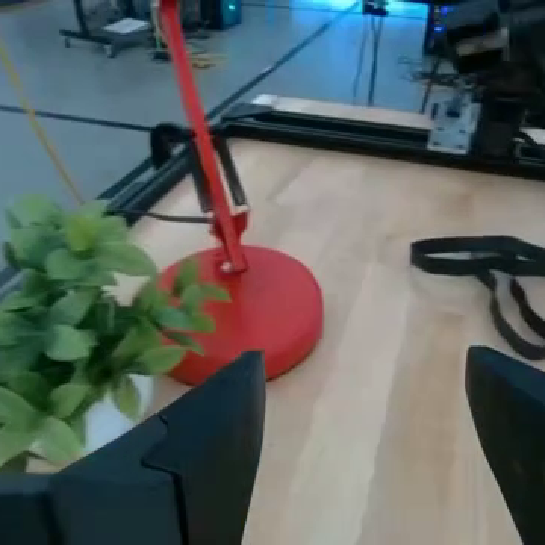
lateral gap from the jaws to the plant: Left: 14.4 cm.
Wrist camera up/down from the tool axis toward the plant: Down.
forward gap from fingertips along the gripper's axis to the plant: 9.1 cm.
